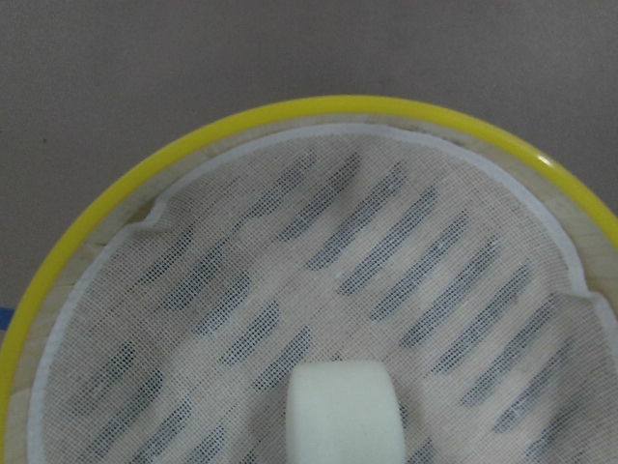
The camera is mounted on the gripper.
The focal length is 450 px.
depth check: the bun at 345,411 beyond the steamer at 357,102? No.
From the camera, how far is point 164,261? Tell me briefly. Depth: 165 mm.
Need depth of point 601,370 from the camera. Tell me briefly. 161 mm, roughly.
